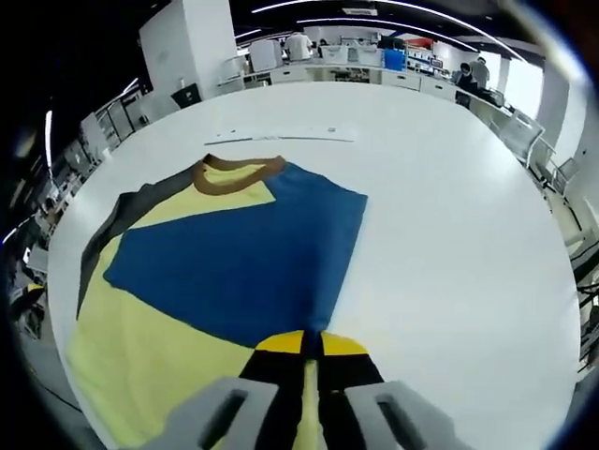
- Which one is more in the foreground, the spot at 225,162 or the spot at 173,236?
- The spot at 173,236.
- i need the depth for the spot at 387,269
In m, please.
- About 0.144 m from the camera.
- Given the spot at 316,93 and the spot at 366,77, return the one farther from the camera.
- It's the spot at 366,77.
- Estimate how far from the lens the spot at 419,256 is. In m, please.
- I'd estimate 0.147 m.
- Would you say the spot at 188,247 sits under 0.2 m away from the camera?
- Yes
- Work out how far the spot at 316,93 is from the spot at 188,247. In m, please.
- Roughly 0.590 m.
